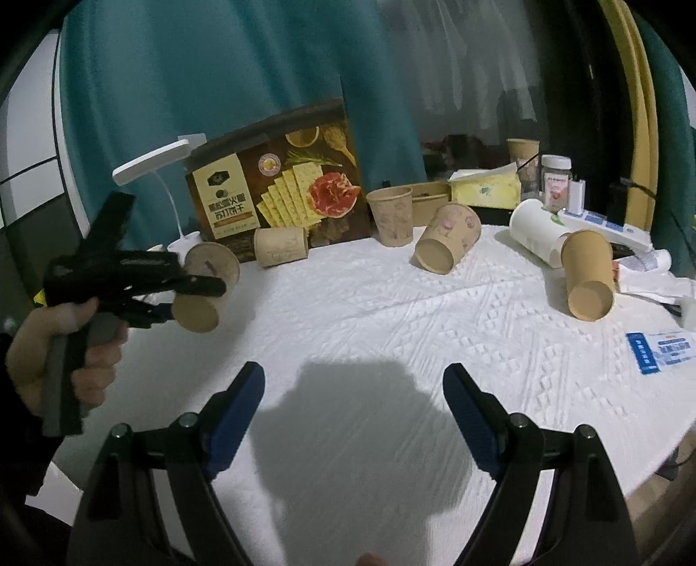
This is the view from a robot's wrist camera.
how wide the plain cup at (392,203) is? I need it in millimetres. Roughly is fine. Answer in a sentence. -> Side to side, the width of the plain cup at (392,203) is about 59mm.
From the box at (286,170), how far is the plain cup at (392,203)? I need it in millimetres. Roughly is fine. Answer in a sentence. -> The real-world distance between the box at (286,170) and the plain cup at (392,203) is approximately 191mm.
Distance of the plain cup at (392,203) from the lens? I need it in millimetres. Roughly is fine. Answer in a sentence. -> The distance between the lens and the plain cup at (392,203) is 372mm.
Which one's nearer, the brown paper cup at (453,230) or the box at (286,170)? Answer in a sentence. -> Comparing the brown paper cup at (453,230) with the box at (286,170), the nearer to the camera is the brown paper cup.
